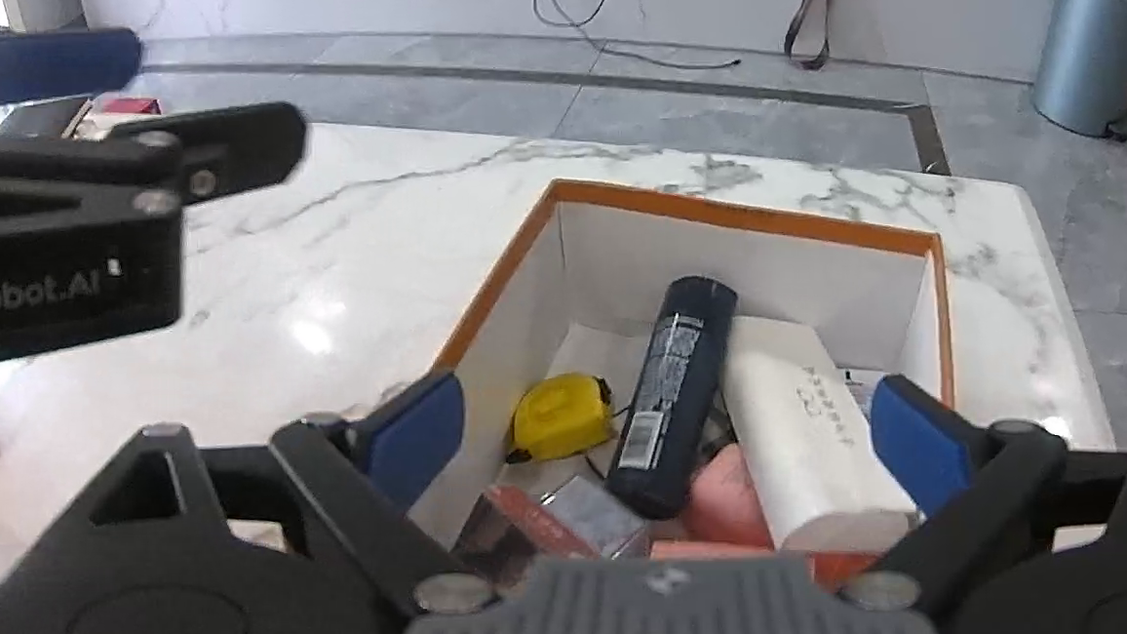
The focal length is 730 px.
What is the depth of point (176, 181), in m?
0.099
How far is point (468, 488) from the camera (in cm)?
32.8
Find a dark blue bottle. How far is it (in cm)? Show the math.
Location: (670, 391)
Endpoints: (636, 385), (711, 409)
Apparent span = sqrt((711 - 636)^2 + (409 - 385)^2) = 79 px
Real span ≈ 3.9 cm
Distance = focal length * real span / apparent span = 730 * 3.9 / 79 = 36.0 cm
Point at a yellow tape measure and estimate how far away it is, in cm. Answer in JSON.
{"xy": [563, 413], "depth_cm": 36.7}
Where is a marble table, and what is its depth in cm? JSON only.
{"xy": [339, 236], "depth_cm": 53.2}
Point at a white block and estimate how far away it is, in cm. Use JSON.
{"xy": [817, 431], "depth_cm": 31.6}
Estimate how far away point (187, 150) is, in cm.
11.7
